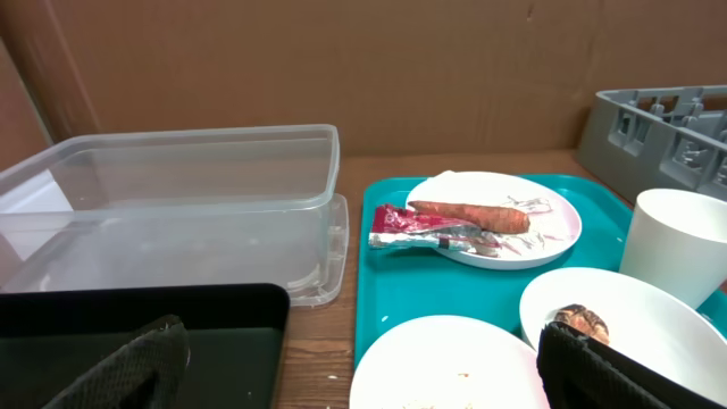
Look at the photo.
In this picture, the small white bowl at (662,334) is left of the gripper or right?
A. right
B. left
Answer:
A. right
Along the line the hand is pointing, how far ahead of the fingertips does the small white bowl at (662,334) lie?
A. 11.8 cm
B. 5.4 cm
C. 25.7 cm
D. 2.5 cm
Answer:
A. 11.8 cm
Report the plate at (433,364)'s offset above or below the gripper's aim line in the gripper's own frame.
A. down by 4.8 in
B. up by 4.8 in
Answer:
A. down by 4.8 in
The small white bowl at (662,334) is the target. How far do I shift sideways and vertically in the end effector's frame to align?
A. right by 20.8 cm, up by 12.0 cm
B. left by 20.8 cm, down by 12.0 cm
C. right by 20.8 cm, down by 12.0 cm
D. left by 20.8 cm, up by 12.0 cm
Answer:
C. right by 20.8 cm, down by 12.0 cm
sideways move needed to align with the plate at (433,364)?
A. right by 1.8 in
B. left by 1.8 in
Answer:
A. right by 1.8 in
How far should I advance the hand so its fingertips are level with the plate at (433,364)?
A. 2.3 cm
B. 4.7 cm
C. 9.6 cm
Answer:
C. 9.6 cm
